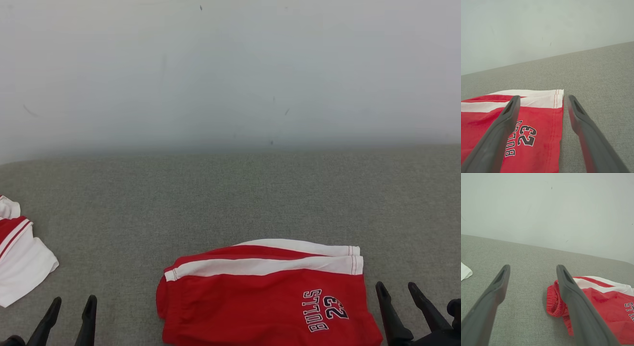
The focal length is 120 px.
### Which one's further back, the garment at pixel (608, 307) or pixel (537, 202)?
pixel (537, 202)

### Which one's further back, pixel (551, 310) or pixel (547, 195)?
pixel (547, 195)

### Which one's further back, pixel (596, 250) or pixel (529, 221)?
pixel (596, 250)

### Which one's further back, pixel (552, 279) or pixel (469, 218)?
pixel (469, 218)

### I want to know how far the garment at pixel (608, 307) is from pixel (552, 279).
14.6 centimetres

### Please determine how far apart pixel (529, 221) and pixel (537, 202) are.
9.7 centimetres

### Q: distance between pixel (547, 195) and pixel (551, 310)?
52.4 centimetres

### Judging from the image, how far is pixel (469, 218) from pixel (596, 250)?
77.0 centimetres

